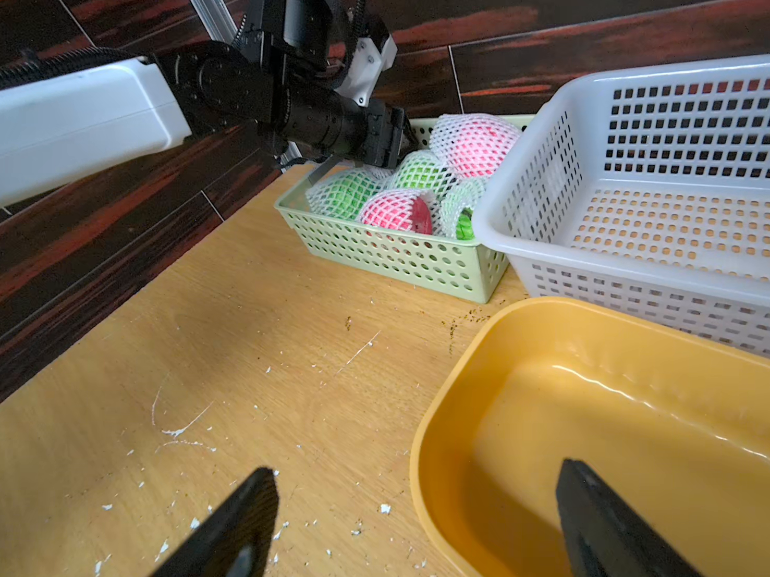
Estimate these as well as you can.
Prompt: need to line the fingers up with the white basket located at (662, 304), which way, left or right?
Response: right

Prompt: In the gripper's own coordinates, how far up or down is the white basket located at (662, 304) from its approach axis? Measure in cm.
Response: 2.1 cm down

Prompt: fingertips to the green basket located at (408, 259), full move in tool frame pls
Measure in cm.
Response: 0.5 cm left; 5.1 cm down; 26.3 cm forward

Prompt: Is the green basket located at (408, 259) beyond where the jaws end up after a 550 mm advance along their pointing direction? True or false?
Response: false

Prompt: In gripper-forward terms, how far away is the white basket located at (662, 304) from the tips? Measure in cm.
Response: 12.9 cm

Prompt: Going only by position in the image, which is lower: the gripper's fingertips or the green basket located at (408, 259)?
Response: the gripper's fingertips

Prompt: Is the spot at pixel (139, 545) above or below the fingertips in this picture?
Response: below

